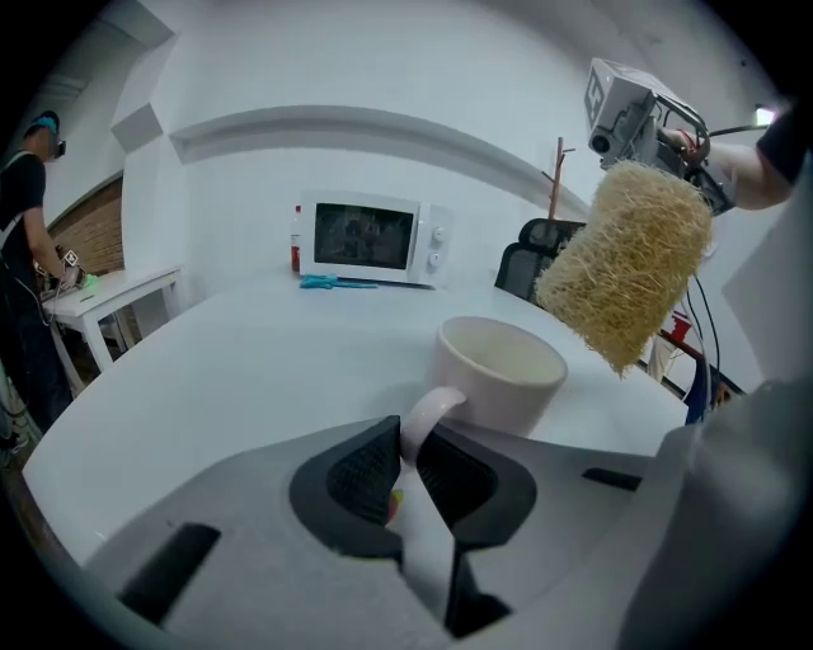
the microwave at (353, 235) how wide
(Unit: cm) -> 23.8cm
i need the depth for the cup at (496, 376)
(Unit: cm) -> 8.5cm
